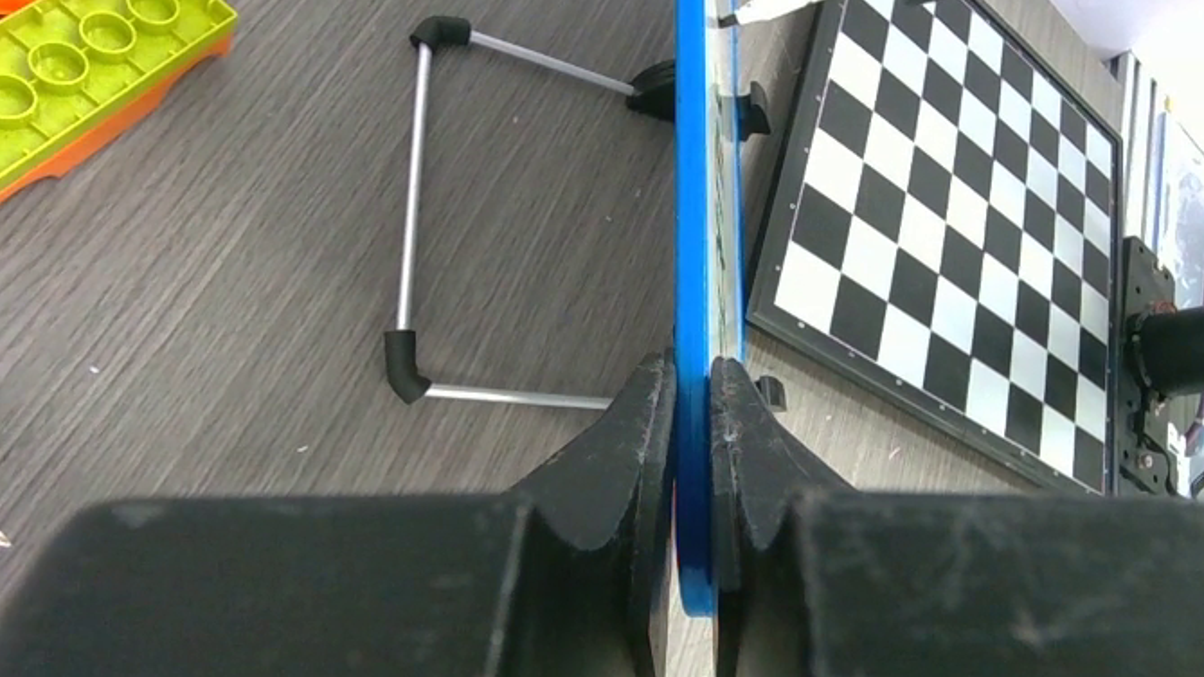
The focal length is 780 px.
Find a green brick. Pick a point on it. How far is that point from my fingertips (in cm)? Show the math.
Where the fingertips would meet: at (688, 372), depth ≈ 14.9 cm
Green brick: at (42, 76), depth ≈ 21.1 cm
Ahead = object depth - fingertip depth = 21.1 - 14.9 = 6.2 cm
Right of the fingertips ≈ -17.8 cm
Down from the fingertips ≈ -7.3 cm
Straight-line distance = √(ahead² + right² + down²) = √(6.2² + (-17.8)² + (-7.3)²) = 20.2 cm
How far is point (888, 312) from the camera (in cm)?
41.4
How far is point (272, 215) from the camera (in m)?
0.27
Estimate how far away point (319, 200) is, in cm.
27.6
